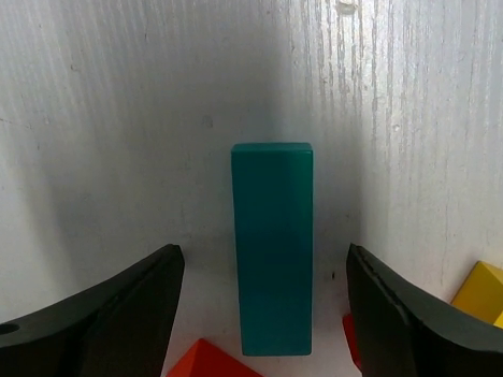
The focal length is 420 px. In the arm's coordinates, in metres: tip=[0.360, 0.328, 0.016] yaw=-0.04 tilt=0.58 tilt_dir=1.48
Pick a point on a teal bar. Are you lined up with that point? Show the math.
Teal bar: pixel (273, 203)
Where the gripper would land: (264, 255)
Gap right in the image ≈ 0.003 m
Gap up in the image ≈ 0.023 m
Image right, in the arm's axes = (cos(yaw), sin(yaw)) = (cos(-0.04), sin(-0.04)) = (0.999, -0.040)
Image up, in the arm's axes = (-sin(yaw), cos(yaw)) = (0.040, 0.999)
Move = gap right · image right + gap up · image up = 0.003 · (0.999, -0.040) + 0.023 · (0.040, 0.999) = (0.004, 0.023) m
New position = tip + move = (0.360, 0.328) + (0.004, 0.023) = (0.364, 0.351) m
Length of the move = √(0.004² + 0.023²) = 0.023 m
Lined up (within 0.02 m)? 0.023 ≥ 0.02, so no
